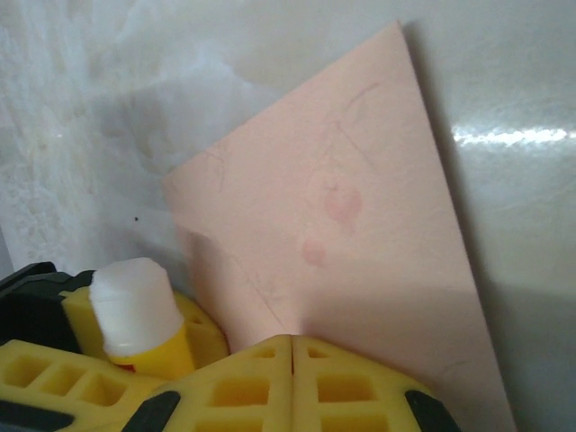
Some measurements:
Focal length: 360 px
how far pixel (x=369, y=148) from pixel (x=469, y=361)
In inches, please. 1.8
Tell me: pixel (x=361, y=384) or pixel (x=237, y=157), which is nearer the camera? pixel (x=361, y=384)
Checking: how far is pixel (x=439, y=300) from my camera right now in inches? 2.8
